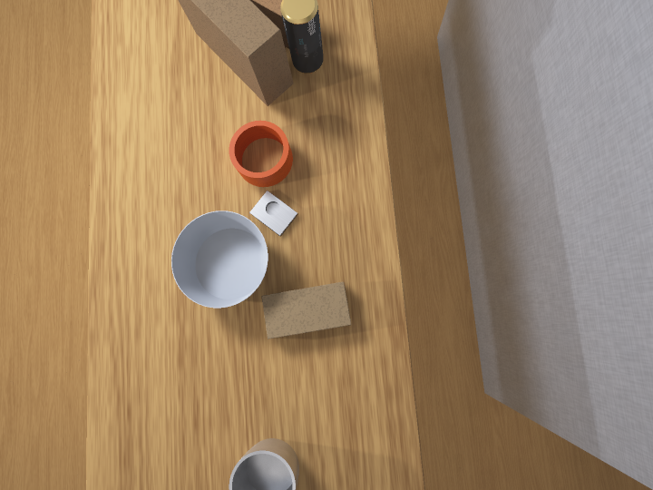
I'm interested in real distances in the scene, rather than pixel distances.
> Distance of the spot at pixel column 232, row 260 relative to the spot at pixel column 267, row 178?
140 millimetres
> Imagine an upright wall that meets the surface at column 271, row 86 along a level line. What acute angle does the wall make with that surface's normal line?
90 degrees
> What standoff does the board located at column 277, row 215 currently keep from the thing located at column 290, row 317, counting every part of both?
90 millimetres
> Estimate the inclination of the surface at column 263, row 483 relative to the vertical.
90 degrees
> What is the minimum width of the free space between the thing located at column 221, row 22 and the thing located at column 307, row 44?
20 millimetres
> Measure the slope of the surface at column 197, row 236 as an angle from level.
77 degrees
